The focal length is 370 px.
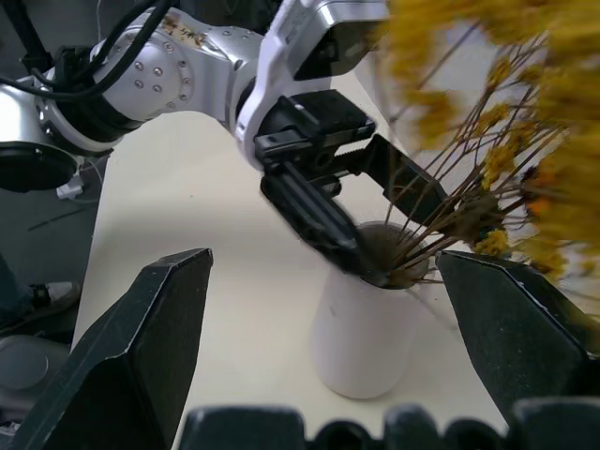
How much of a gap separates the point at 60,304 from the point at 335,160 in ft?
3.489

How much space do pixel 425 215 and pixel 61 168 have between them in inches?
10.47

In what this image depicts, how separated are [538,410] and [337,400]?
27.7 centimetres

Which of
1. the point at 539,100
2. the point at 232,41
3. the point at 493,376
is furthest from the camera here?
the point at 232,41

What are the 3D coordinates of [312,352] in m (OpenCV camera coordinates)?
(0.015, 0.109, 0.313)

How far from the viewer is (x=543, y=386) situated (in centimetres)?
6.5

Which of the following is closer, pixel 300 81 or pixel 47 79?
pixel 300 81

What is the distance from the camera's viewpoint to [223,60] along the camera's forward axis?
229 mm

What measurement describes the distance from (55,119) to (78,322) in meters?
0.178

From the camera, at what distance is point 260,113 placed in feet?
0.639

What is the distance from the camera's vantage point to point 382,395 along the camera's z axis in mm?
304

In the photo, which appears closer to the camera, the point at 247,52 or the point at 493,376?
the point at 493,376

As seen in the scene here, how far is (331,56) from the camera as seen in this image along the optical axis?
0.581 ft

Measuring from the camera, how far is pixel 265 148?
174mm

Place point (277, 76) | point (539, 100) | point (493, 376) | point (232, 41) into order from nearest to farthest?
point (493, 376) < point (539, 100) < point (277, 76) < point (232, 41)

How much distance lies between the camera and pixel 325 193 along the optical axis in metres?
0.170

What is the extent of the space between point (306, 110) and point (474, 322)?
0.135 metres

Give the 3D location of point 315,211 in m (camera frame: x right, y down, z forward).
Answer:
(0.009, -0.006, 0.166)

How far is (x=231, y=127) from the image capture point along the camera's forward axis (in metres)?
0.248

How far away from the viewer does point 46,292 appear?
987 mm

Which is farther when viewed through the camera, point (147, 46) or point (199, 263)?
point (147, 46)

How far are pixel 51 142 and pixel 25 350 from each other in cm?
25.9

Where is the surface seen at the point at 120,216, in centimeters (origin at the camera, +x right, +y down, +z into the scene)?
(-19.9, -0.9, 42.3)
